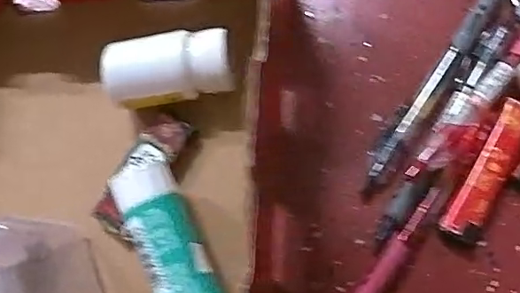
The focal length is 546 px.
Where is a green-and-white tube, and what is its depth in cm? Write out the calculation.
Pixel: (182, 266)
Opposite edges: (150, 283), (208, 258)
Span in the image = sqrt((208 - 150)^2 + (283 - 258)^2) = 63 px
Physical span: about 2.9 cm
Depth = focal length * physical span / span in the image = 546 * 2.9 / 63 = 25.1 cm
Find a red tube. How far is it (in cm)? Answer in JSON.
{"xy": [484, 176], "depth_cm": 25.2}
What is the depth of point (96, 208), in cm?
26.3
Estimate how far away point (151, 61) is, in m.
0.249
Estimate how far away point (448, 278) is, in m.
0.256
